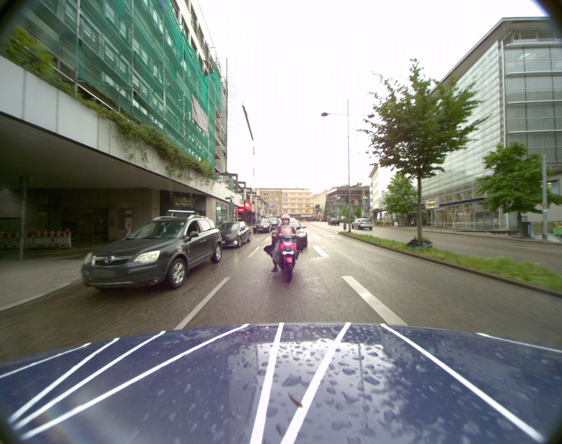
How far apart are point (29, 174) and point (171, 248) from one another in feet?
46.2

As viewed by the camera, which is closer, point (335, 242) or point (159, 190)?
point (335, 242)

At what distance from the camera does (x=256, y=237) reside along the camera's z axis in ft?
57.6

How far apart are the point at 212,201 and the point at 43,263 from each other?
12192mm

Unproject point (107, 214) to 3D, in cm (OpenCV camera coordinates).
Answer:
(-1401, -81, 1585)

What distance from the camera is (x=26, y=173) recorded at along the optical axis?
11.3 metres

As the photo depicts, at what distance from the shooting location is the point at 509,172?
15.5 metres

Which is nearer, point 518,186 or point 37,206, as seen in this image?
point 518,186

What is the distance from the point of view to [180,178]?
44.4 ft

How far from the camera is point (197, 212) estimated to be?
19226mm

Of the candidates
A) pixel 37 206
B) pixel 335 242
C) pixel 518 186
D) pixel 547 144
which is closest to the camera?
pixel 335 242

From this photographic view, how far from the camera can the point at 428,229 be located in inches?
1023

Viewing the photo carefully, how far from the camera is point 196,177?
1598cm

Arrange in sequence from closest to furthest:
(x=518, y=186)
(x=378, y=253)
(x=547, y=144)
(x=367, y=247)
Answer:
(x=378, y=253)
(x=367, y=247)
(x=518, y=186)
(x=547, y=144)

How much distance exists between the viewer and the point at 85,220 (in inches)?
630

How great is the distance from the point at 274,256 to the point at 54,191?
2113cm

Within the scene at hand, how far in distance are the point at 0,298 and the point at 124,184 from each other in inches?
458

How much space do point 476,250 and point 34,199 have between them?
1177 inches

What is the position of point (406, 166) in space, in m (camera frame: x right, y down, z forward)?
(5.21, -2.40, 8.28)

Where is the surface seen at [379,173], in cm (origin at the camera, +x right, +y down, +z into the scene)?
(3473, -1816, 7050)

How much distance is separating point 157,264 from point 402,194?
37168 millimetres

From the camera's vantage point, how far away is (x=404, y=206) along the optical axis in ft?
102

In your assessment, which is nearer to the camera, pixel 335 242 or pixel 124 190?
pixel 335 242
